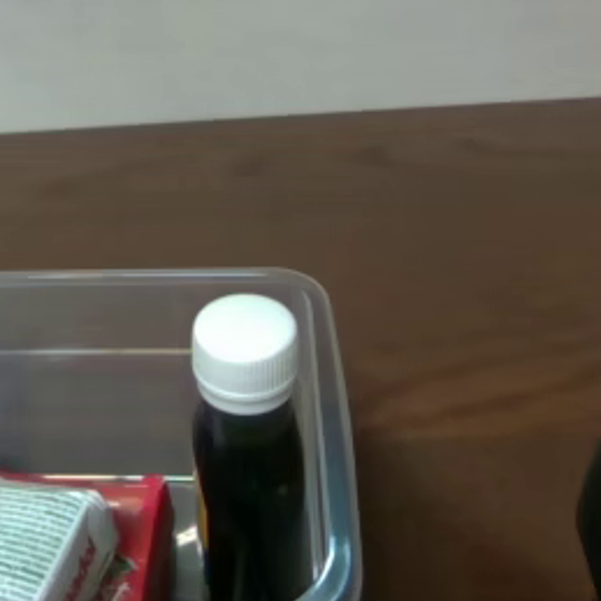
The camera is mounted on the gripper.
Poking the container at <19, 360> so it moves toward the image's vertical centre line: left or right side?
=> left
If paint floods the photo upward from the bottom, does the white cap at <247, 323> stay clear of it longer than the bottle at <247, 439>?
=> yes
